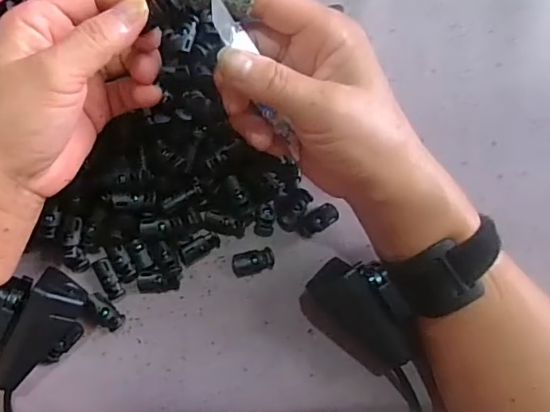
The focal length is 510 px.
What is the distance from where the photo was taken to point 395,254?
0.987 feet

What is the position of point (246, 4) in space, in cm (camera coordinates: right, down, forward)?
(-1.6, -10.0, 25.6)

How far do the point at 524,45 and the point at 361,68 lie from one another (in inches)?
7.96

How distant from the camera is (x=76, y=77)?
8.88 inches

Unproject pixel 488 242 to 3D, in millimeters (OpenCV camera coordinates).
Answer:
(111, 20, 292)

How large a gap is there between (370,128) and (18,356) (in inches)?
8.90

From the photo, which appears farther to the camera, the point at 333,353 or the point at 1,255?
the point at 333,353

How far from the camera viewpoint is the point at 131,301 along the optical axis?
32.4 centimetres

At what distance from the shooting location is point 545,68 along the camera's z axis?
404 millimetres

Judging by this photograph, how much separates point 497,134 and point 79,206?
0.30m

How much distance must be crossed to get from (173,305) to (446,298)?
164 mm

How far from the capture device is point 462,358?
1.019 feet

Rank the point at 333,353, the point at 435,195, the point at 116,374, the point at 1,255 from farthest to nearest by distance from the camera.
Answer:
the point at 333,353, the point at 116,374, the point at 435,195, the point at 1,255

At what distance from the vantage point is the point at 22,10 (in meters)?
0.23

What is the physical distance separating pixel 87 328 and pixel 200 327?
2.89 inches

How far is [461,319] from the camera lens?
0.30 m

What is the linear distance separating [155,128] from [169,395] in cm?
17.2

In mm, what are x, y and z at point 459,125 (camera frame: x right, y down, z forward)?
(128, -57, 390)

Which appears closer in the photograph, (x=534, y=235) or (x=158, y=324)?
(x=158, y=324)

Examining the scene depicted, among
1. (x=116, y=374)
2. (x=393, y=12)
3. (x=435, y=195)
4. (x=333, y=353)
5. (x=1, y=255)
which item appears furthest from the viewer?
(x=393, y=12)

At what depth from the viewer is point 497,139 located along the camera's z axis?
392 millimetres

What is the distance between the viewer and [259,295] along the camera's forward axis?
1.126 ft
